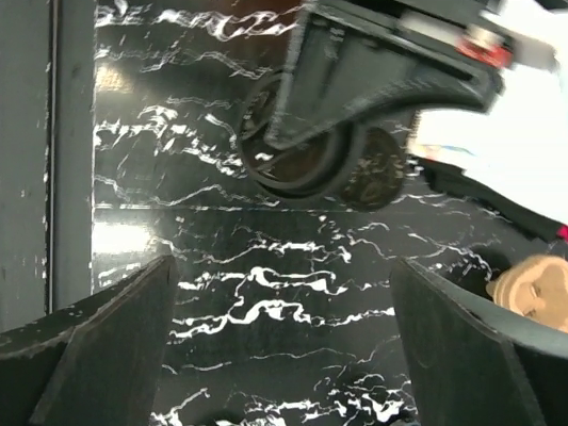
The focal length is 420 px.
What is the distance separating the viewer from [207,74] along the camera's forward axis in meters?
0.469

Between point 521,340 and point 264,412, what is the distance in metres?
0.471

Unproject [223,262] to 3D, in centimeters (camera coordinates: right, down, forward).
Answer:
(-6.9, 5.6, 47.6)

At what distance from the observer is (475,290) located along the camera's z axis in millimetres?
560

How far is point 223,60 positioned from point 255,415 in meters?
0.413

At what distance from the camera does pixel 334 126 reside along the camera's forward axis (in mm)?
229

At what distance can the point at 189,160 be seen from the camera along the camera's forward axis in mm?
465

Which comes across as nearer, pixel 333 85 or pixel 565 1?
pixel 333 85

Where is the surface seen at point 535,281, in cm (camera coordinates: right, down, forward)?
(33.3, 9.1, 54.5)

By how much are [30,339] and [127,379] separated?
0.101 feet

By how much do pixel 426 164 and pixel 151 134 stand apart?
332mm

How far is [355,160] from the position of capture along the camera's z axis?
0.246 meters

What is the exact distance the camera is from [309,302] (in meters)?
0.502

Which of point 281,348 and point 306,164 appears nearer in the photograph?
point 306,164

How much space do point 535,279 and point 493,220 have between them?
0.092m

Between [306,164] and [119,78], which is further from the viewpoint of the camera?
[119,78]

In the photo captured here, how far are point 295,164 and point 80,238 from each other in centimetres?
29.5

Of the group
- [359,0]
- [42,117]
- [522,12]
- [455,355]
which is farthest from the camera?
[522,12]

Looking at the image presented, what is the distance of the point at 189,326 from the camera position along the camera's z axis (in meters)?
0.467

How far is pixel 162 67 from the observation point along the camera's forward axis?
0.457m

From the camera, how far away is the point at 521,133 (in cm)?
51.9

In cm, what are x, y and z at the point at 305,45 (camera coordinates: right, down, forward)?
(1.1, -9.1, 22.4)

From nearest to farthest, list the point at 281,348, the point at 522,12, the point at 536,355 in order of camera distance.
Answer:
the point at 536,355, the point at 281,348, the point at 522,12
